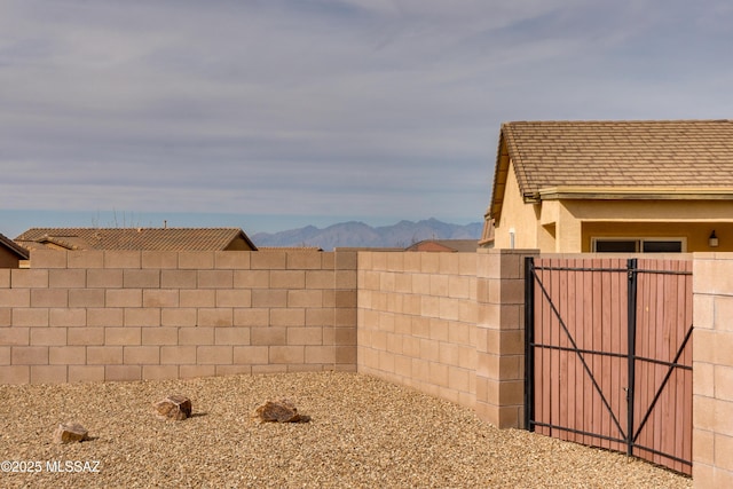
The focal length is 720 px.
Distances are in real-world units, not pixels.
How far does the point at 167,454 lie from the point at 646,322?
5.77 metres

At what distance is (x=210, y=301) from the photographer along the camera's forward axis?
12734mm

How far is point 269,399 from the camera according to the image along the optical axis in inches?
435

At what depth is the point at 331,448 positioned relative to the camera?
852 cm

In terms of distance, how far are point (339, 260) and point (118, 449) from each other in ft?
17.7

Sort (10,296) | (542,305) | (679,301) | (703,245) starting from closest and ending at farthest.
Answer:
(679,301) → (542,305) → (10,296) → (703,245)

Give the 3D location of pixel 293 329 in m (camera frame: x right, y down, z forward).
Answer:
(-1.30, 1.51, 12.84)

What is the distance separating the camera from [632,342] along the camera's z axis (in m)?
8.47

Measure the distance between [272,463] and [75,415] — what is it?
403 cm

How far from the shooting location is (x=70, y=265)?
41.5 feet

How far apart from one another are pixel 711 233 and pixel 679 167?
1.85 metres

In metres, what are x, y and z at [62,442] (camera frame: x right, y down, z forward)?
(-3.76, 2.45, 8.91)

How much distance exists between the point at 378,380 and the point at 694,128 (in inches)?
463

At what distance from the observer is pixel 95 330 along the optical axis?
1266 centimetres

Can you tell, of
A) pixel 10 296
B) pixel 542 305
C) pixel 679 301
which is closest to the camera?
pixel 679 301

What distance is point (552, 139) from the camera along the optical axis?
1809 cm

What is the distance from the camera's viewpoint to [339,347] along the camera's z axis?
1293cm

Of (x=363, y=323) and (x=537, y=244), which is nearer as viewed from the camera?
(x=363, y=323)

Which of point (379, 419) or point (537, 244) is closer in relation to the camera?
point (379, 419)

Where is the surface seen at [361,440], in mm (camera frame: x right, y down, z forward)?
(-63, 2407, 8859)

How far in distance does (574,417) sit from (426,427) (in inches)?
74.5

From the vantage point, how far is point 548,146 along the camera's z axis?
17656 millimetres

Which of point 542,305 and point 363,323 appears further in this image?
point 363,323
